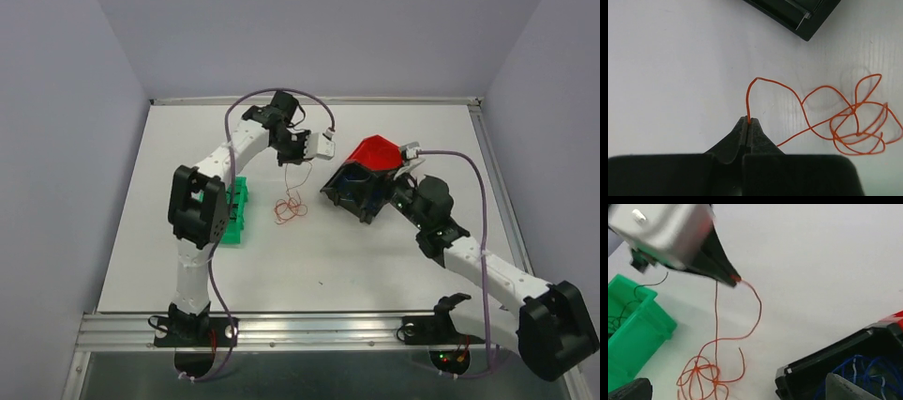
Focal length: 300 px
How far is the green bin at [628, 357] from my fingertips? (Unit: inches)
14 inches.
